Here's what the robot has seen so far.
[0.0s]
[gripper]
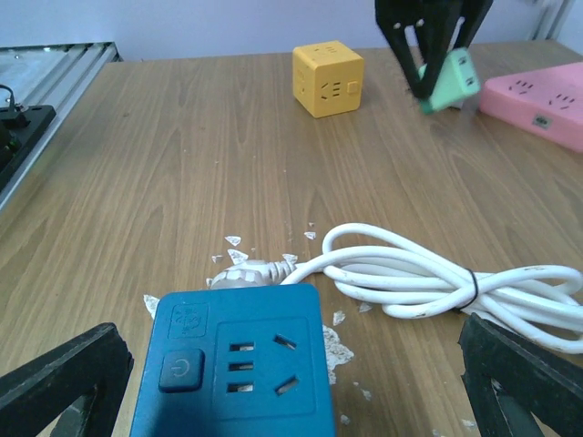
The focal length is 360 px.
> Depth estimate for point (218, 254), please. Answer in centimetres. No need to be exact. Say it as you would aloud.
twenty-six centimetres
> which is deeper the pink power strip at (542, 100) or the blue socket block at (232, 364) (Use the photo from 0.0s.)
the pink power strip
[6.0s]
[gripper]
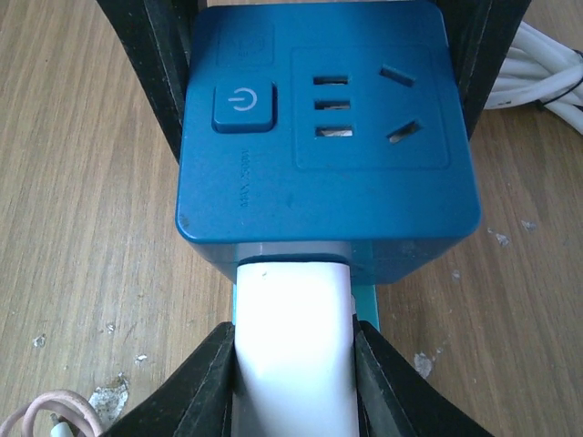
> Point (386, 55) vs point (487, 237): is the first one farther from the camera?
no
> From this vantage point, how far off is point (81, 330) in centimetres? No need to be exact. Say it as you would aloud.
fourteen centimetres
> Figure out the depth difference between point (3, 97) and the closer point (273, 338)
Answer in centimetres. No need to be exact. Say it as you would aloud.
eleven centimetres
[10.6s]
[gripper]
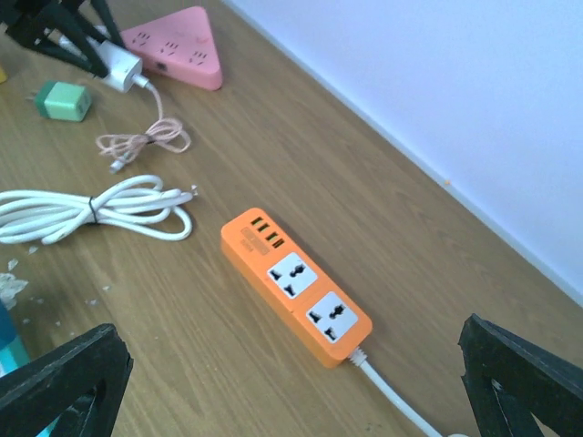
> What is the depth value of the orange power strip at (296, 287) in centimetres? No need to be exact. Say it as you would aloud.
thirty-one centimetres
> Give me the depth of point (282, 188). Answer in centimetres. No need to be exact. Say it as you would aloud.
forty-one centimetres
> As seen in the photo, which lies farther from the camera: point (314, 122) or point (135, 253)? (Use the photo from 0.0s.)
point (314, 122)
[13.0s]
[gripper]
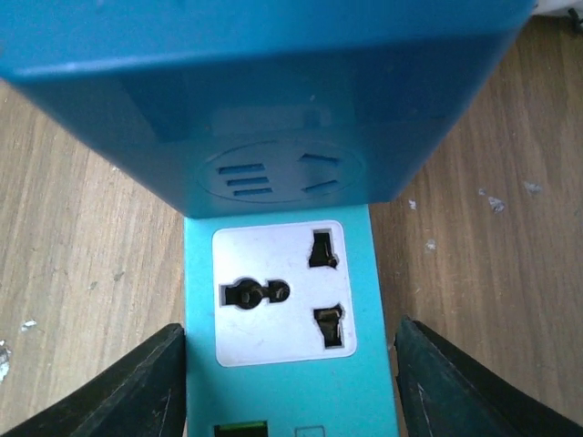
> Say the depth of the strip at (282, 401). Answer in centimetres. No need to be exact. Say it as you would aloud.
eight centimetres
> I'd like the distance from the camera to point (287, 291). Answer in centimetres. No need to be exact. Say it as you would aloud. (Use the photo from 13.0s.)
nine centimetres
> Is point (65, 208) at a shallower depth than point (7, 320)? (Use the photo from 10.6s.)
no
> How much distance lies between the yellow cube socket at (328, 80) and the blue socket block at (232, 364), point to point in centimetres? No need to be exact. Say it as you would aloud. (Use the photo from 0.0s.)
thirty-three centimetres
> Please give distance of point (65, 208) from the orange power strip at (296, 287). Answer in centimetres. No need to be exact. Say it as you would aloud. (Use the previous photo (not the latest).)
twenty-two centimetres
